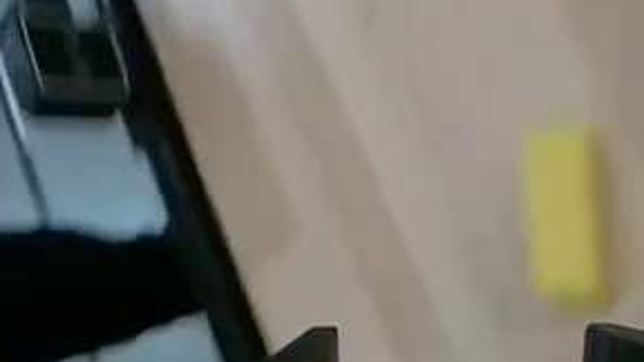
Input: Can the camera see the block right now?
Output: Yes.
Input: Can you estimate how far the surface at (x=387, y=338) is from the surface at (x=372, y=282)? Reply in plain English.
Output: About 0.8 in apart.
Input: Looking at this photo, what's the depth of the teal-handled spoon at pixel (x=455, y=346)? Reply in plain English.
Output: I don't see a teal-handled spoon.
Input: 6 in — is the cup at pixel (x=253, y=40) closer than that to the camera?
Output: I don't see any cup in this image.
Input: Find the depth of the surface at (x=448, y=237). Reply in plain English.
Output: Looks like 9.7 in.
